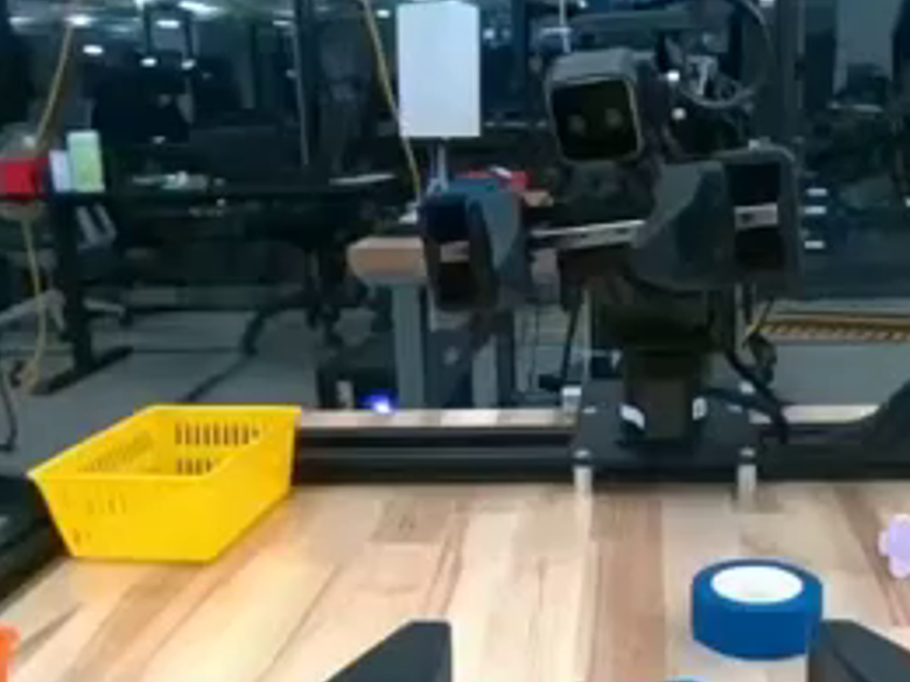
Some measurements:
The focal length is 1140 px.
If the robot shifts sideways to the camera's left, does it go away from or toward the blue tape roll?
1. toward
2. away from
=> 2. away from
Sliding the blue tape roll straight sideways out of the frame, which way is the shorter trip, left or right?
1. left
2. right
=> 2. right
